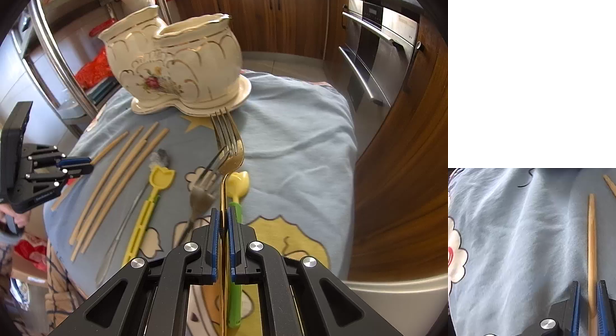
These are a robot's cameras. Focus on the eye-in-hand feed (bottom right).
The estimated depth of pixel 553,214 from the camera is 0.152 m.
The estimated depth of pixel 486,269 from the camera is 0.156 m.
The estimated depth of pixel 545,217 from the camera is 0.152 m.
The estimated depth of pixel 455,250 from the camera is 0.179 m.
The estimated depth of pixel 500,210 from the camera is 0.172 m.
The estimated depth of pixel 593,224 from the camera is 0.136 m.
